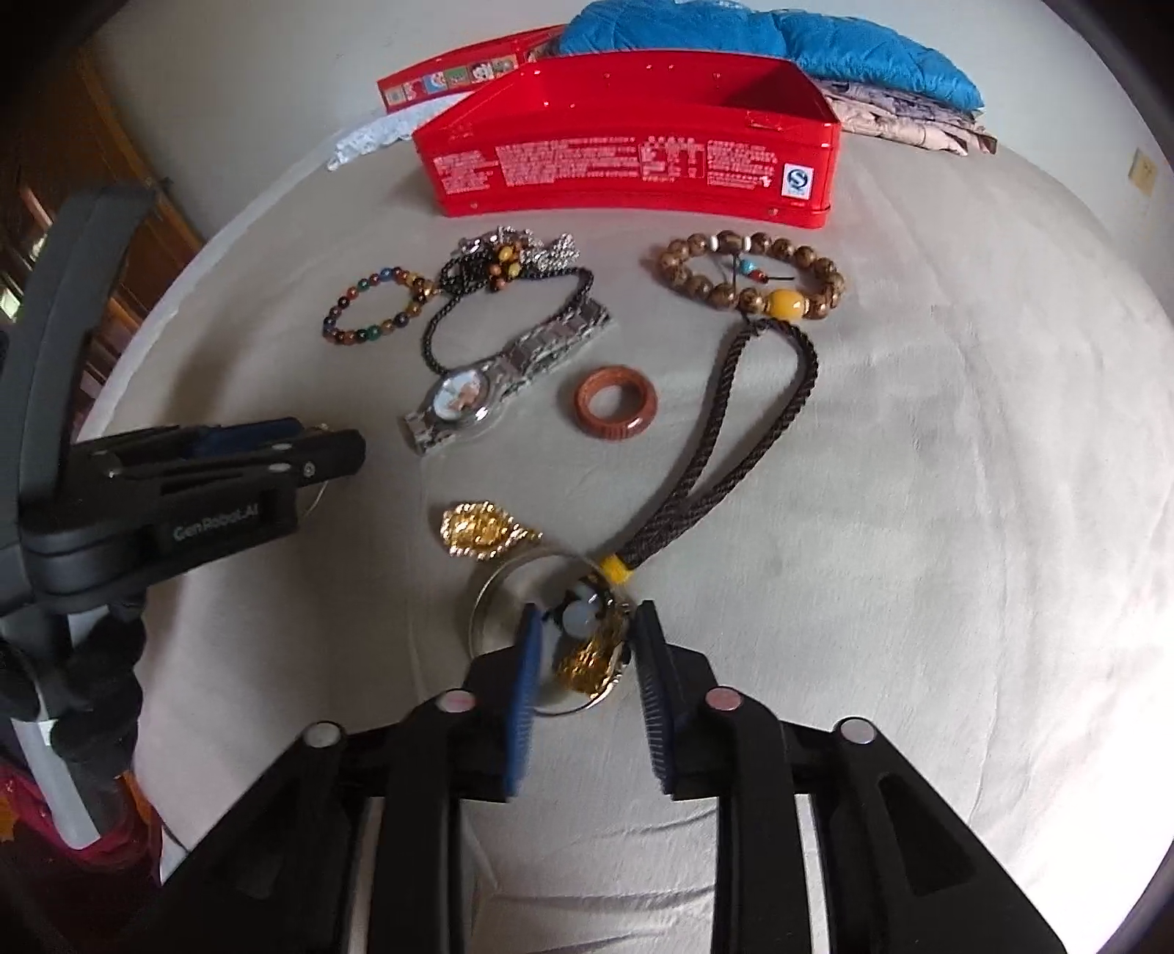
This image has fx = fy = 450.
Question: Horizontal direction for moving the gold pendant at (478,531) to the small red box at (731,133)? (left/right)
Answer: right

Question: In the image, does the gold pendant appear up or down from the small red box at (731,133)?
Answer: down

